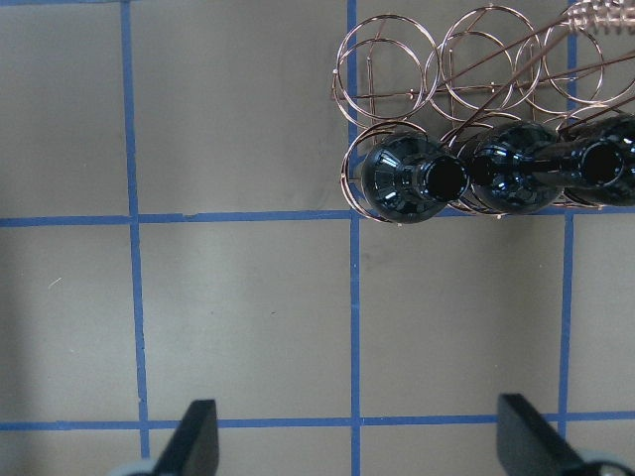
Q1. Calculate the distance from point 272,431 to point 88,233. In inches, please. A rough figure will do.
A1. around 12in

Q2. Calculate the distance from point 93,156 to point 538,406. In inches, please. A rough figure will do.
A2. around 23in

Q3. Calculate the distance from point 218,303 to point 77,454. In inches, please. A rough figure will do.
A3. around 10in

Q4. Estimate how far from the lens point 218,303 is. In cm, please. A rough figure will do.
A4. around 52cm

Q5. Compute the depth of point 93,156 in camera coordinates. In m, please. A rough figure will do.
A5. around 0.50m

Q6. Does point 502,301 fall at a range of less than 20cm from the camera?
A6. no

